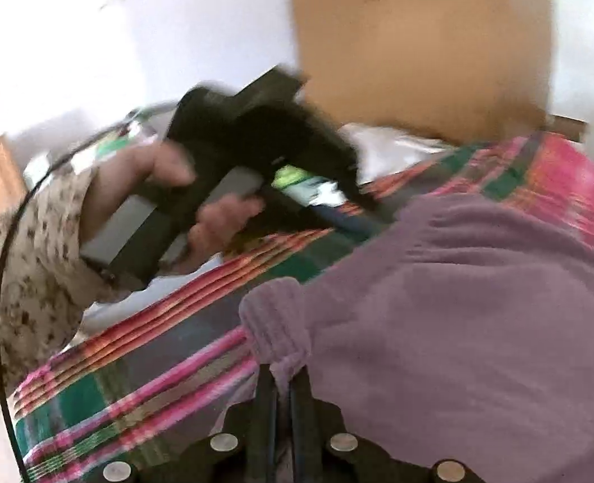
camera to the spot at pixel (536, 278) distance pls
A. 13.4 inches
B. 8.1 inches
B
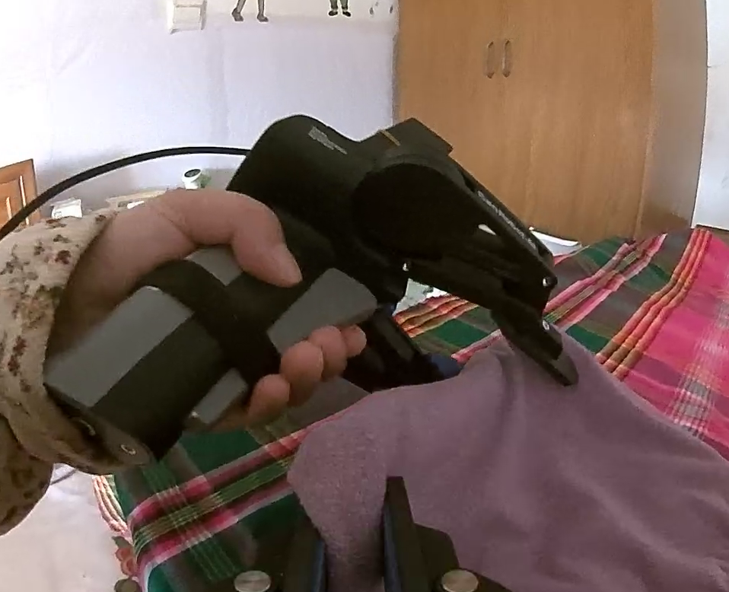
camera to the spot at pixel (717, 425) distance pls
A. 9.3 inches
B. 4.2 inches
A
